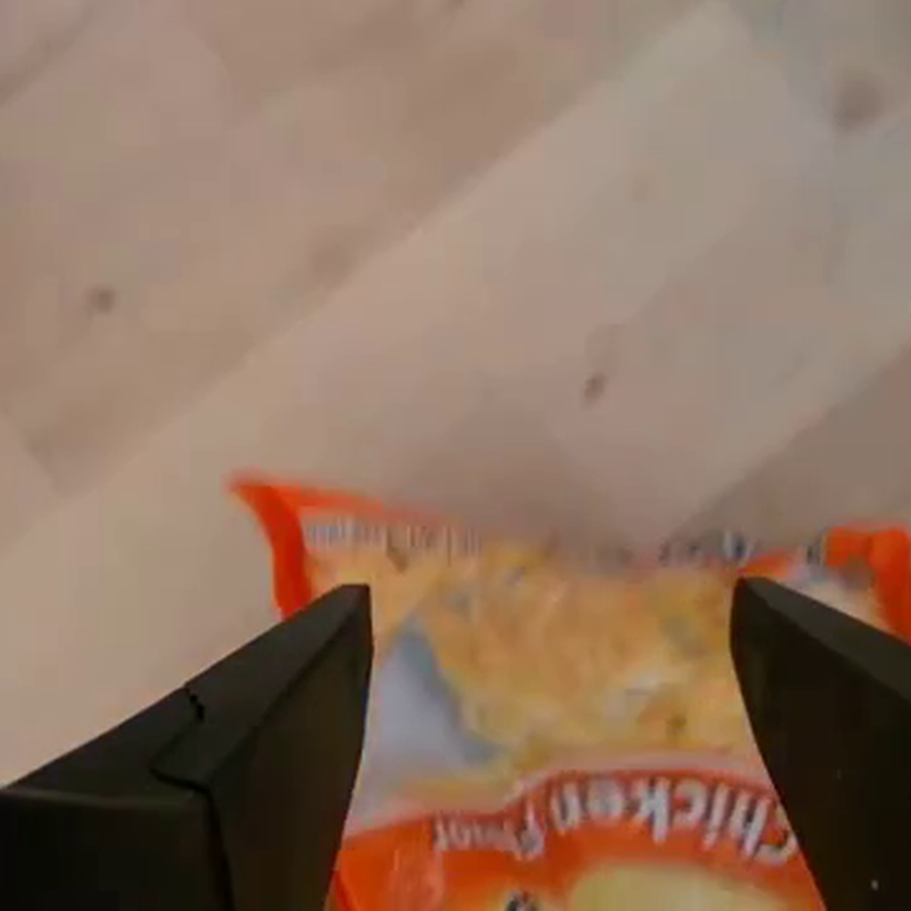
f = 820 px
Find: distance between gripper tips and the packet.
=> 4 centimetres.
